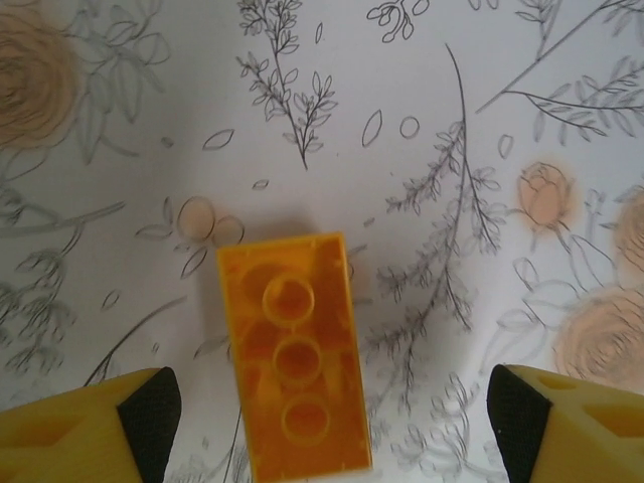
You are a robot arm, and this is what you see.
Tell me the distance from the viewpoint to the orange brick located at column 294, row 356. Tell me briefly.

It's roughly 10.2 centimeters from the lens.

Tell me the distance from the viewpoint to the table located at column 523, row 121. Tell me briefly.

Roughly 11.9 centimeters.

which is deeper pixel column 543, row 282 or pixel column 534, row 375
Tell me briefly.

Pixel column 543, row 282 is further.

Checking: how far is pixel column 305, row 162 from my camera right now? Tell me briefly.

Approximately 11.6 centimeters.

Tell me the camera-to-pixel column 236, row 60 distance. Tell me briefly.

I'd say 11.3 centimeters.

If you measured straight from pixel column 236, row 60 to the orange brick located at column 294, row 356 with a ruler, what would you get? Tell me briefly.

I'd say 8.5 centimeters.

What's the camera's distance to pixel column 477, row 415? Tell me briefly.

That's 12.7 centimeters.

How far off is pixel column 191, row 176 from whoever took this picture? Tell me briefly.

Around 11.5 centimeters.

